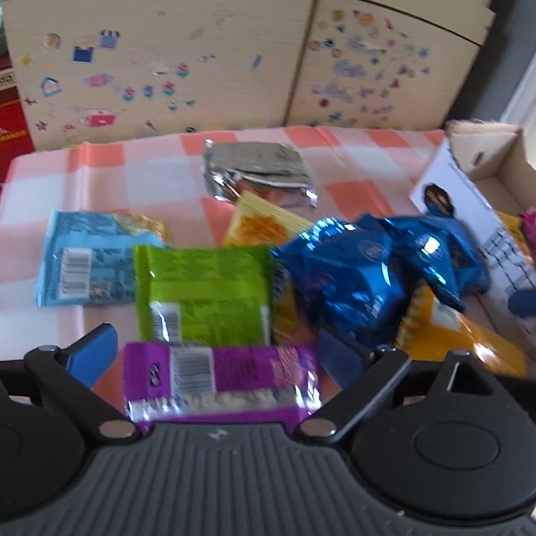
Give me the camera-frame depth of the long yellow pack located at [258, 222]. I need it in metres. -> approximately 0.229 metres
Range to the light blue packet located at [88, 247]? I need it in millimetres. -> approximately 202 millimetres
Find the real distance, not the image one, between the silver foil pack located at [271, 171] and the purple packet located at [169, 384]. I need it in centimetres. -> approximately 17.1 centimetres
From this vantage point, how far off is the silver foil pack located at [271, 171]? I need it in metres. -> approximately 0.250 metres
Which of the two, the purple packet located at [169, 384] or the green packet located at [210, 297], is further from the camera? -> the green packet
